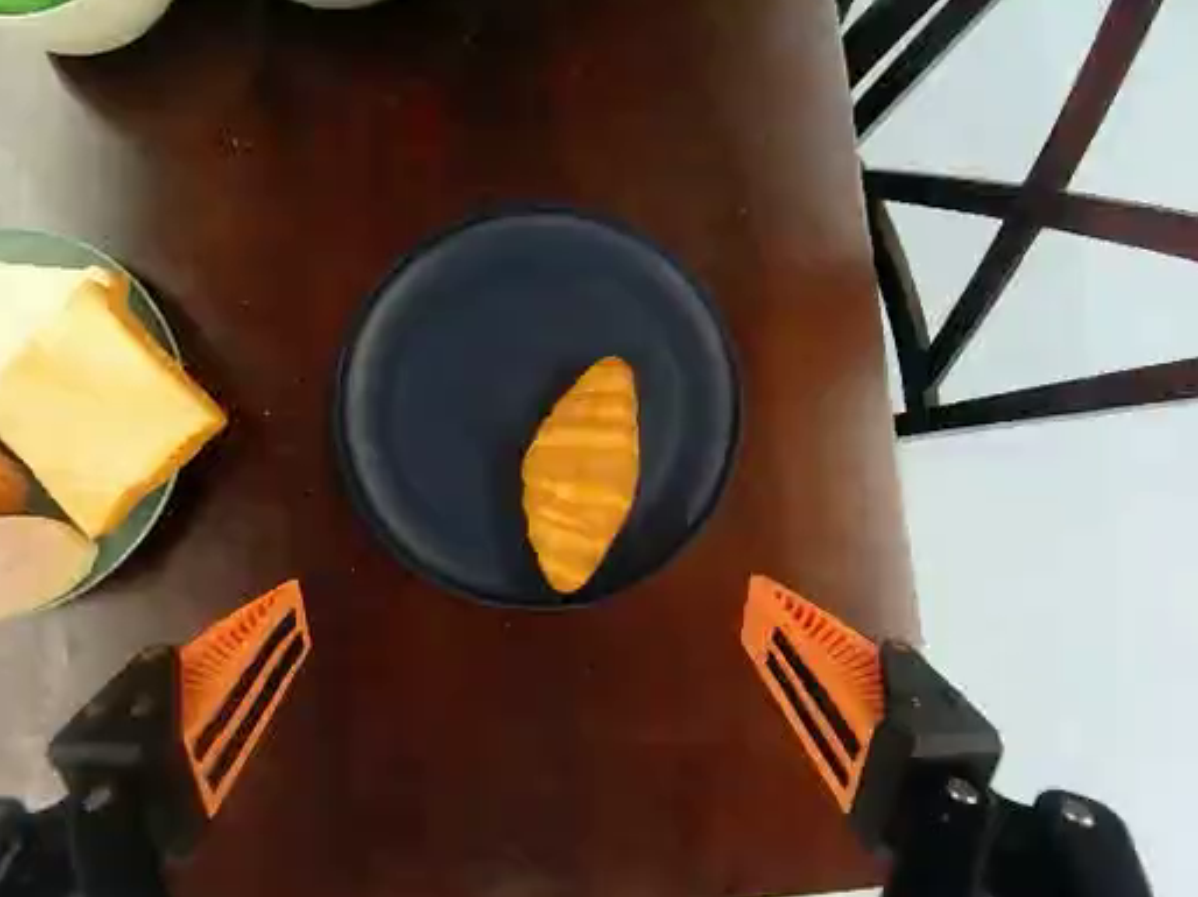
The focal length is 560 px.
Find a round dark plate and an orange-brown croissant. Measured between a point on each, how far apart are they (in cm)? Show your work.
Round dark plate: pixel (418, 392), depth ~ 36.6 cm
Orange-brown croissant: pixel (583, 478), depth ~ 32.0 cm
Gap across the image ~ 11.9 cm
Depth gap = 36.6 - 32.0 = 4.6 cm
Straight-line distance = sqrt(gap across the image**2 + depth gap**2) = sqrt(11.9**2 + 4.6**2) = 12.8 cm
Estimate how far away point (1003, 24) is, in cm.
110.4
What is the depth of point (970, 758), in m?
0.103
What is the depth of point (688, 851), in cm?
35.5
